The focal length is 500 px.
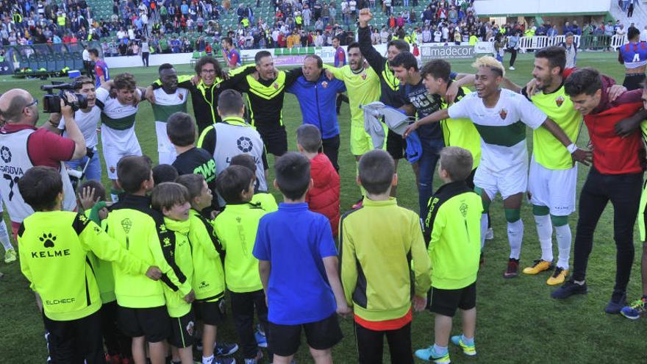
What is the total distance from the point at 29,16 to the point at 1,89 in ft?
58.3

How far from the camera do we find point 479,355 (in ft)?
13.3

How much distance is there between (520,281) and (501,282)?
7.4 inches

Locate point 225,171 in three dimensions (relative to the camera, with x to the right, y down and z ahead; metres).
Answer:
(-0.72, -0.08, 3.70)

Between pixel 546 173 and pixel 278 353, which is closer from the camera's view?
pixel 278 353

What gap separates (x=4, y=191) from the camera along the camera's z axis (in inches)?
184

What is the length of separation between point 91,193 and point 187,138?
929mm

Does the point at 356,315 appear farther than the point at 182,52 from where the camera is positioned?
No

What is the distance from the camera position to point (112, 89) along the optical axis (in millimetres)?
6688

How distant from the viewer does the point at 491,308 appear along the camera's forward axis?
4.75m

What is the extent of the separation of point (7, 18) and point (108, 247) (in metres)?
39.5

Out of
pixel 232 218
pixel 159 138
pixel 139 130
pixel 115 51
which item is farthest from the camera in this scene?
pixel 115 51

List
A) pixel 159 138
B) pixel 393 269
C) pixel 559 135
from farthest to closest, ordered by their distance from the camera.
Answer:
pixel 159 138 > pixel 559 135 > pixel 393 269

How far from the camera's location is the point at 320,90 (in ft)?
24.2

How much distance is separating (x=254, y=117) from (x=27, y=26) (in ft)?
118

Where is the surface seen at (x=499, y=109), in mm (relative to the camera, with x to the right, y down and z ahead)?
(1695, -701, 4848)

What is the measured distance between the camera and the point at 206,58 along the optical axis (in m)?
7.18

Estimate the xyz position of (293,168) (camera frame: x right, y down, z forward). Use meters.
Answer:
(-0.19, -0.09, 3.13)

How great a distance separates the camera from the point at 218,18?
4012 centimetres

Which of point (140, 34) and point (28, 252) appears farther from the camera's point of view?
point (140, 34)

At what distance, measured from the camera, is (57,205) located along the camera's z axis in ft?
11.3

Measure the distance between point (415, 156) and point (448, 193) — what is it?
8.14 feet

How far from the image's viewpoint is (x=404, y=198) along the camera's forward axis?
775 cm
